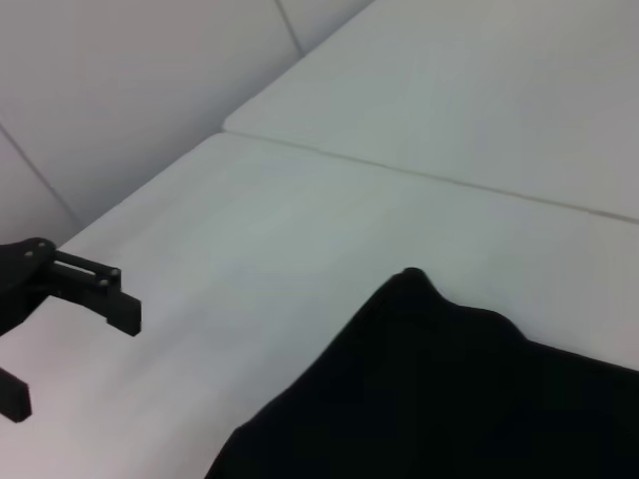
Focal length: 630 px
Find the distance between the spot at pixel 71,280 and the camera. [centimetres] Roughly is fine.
Roughly 39 centimetres.
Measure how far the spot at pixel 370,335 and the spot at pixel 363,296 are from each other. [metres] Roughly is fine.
Roughly 0.05 metres.
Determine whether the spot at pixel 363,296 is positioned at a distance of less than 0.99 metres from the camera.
Yes.
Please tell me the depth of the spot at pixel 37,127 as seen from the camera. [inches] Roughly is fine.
Roughly 30 inches.
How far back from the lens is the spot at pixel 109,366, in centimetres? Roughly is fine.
Roughly 54 centimetres.
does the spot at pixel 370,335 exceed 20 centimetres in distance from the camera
Yes.
